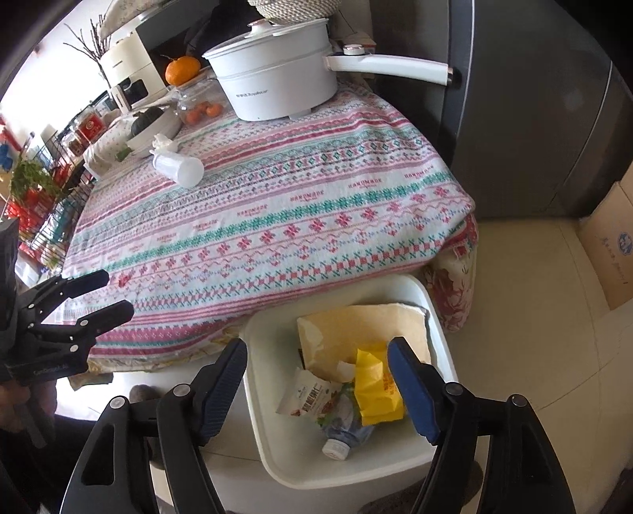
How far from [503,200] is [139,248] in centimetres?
77.6

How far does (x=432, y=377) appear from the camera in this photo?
0.084 metres

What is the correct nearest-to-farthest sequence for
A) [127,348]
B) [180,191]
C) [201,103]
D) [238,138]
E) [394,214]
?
1. [394,214]
2. [127,348]
3. [180,191]
4. [238,138]
5. [201,103]

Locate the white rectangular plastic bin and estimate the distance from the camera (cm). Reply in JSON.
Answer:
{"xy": [439, 336], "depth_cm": 23.4}

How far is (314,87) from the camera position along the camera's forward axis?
329 mm

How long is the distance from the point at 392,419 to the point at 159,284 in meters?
0.342

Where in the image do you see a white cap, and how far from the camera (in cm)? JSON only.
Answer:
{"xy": [336, 450], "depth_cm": 24.3}

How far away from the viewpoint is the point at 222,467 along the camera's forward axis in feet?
1.390

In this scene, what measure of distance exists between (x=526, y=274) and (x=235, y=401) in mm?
810

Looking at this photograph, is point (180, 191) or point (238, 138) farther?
point (238, 138)

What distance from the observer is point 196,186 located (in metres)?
0.343

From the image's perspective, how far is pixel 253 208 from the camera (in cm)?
29.1

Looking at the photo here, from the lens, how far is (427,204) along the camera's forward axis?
228mm

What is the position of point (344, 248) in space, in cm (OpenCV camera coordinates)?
(2.6, -2.9, 23.5)

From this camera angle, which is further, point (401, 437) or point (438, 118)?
point (438, 118)

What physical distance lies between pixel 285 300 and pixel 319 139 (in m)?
0.253

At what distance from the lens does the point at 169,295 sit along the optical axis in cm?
26.1

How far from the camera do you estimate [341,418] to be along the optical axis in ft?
0.950

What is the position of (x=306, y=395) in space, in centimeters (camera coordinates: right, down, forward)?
(-1.6, 15.6, 29.8)
